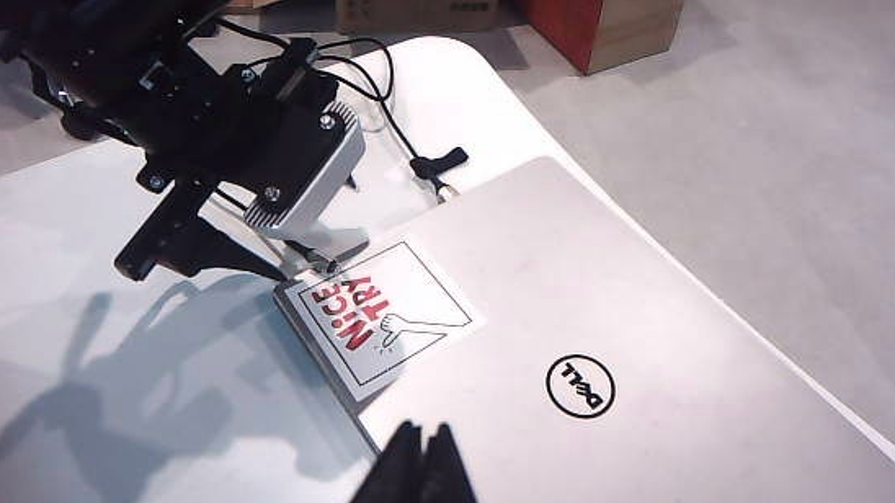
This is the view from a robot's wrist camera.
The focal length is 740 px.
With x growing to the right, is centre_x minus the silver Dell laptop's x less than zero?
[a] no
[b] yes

b

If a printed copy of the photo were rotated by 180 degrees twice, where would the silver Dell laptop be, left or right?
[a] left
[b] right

b

